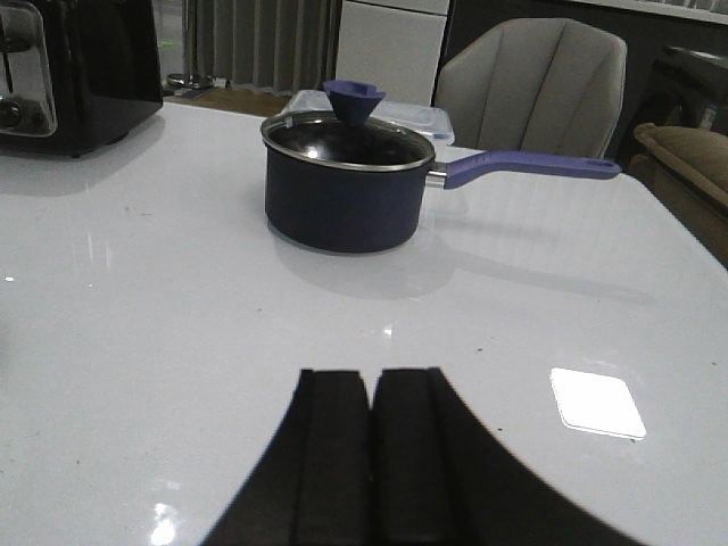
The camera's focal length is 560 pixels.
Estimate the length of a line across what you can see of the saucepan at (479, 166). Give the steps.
True span: about 35.9 cm
Edges: (266, 166), (618, 166)
Span in the image = 618 - 266 = 352 px
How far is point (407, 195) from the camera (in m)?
0.559
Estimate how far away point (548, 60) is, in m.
1.704
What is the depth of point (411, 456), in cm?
8.9
